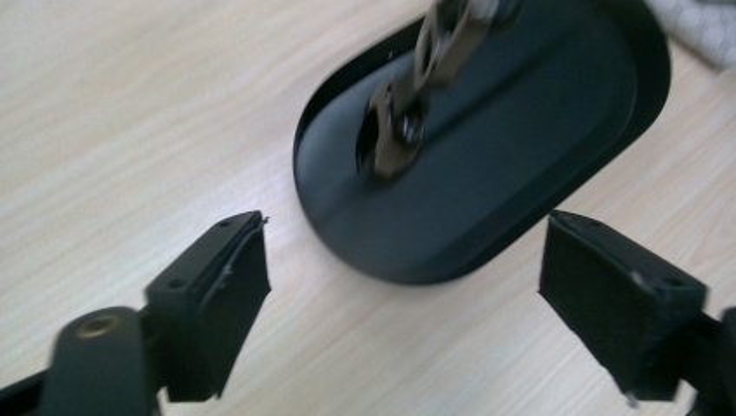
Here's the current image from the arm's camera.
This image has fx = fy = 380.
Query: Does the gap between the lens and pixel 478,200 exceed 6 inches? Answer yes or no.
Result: yes
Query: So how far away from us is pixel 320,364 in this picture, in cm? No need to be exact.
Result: roughly 23 centimetres
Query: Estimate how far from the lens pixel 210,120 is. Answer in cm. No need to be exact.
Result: roughly 25 centimetres
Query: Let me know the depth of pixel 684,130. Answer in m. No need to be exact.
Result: roughly 0.30 metres
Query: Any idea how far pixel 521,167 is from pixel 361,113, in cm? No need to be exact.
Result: roughly 12 centimetres
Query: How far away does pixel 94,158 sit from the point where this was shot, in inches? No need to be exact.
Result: roughly 9 inches
